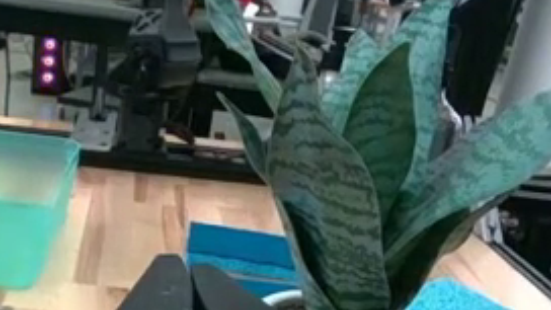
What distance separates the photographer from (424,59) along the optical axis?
0.32m

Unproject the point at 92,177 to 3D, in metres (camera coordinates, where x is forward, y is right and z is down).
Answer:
(0.698, -0.201, 0.024)

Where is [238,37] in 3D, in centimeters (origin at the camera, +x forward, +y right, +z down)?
(30.4, -1.8, -5.3)

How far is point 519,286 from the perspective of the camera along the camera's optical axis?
2.156ft

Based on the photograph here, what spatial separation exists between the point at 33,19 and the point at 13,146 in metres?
0.35

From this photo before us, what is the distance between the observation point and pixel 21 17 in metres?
0.86

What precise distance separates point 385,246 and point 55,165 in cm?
36.8

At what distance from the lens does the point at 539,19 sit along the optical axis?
4031 millimetres

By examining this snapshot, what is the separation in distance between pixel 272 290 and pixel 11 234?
0.644 feet

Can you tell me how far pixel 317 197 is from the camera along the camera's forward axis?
30.5cm

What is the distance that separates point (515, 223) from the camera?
3.042ft

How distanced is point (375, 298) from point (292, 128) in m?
0.09

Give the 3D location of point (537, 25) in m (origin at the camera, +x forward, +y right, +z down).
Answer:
(4.042, 1.415, -0.717)

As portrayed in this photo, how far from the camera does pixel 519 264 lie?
2.341 ft

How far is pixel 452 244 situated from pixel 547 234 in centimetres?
65.9

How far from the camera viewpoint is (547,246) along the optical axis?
92.4 cm

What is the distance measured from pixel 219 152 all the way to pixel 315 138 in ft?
1.83

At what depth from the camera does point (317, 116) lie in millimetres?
285
